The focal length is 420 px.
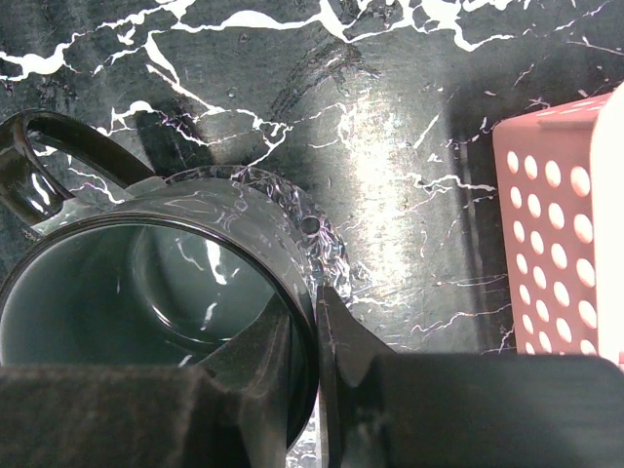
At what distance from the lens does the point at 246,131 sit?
18.7cm

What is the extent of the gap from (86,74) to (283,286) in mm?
138

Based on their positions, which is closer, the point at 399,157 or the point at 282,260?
the point at 282,260

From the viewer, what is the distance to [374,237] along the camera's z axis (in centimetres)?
20.1

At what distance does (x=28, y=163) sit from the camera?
114 mm

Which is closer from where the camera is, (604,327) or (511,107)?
(604,327)

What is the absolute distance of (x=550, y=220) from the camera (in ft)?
0.477

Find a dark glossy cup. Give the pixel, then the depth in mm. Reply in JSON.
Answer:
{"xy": [140, 293], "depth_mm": 176}

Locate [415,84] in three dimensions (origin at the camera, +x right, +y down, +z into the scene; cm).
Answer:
(4.5, -6.5, 18.3)

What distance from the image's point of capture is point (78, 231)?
4.29 inches

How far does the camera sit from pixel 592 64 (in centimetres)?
18.2

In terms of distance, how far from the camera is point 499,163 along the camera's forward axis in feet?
0.605

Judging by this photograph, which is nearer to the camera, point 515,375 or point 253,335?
point 515,375

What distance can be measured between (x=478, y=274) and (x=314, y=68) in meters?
0.124

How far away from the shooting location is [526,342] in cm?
19.5

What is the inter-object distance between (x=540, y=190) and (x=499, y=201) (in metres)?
0.049

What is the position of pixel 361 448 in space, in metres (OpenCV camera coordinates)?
(0.006, 0.026, 0.051)
